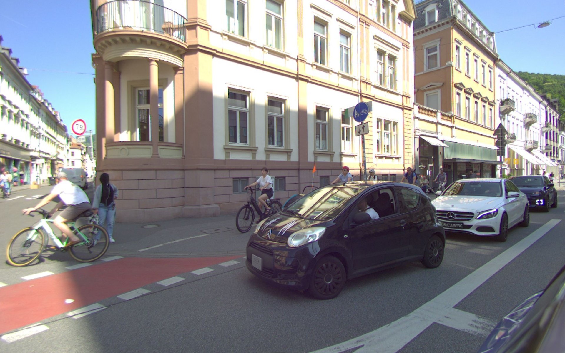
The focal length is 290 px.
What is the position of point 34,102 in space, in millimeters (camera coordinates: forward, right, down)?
(41359, -34603, -9644)

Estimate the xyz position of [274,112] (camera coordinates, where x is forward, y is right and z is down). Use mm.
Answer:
(12790, -174, -2544)

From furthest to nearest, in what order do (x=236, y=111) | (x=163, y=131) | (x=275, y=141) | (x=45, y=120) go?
(x=45, y=120) > (x=275, y=141) > (x=236, y=111) > (x=163, y=131)

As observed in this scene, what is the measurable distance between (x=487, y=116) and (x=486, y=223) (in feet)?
105

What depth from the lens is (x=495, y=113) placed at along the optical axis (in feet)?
111

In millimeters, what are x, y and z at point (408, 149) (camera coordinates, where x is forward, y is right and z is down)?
(20066, 8890, -1529)

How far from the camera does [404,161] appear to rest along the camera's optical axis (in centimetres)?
1993

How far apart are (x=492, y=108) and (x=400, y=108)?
71.7 ft

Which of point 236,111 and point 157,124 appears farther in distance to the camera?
point 236,111

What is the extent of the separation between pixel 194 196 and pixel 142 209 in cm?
169

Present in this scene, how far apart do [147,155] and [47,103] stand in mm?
59811

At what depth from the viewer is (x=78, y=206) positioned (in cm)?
564

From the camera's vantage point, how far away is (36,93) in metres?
45.7

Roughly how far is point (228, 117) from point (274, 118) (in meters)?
2.39

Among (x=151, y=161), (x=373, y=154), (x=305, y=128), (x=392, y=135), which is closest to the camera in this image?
(x=151, y=161)

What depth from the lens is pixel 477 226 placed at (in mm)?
6663

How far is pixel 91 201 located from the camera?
5.80 metres

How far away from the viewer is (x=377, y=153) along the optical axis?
17648 mm

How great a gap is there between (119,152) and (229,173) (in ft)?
12.3

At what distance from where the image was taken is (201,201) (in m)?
10.3

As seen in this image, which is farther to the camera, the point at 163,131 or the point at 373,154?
the point at 373,154

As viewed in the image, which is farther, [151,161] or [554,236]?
[151,161]

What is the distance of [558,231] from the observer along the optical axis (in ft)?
25.0
